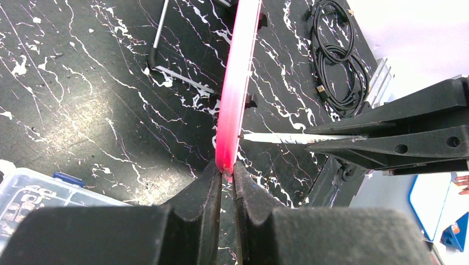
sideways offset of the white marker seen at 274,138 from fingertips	Right 4.5 cm
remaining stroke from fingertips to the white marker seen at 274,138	6.4 cm
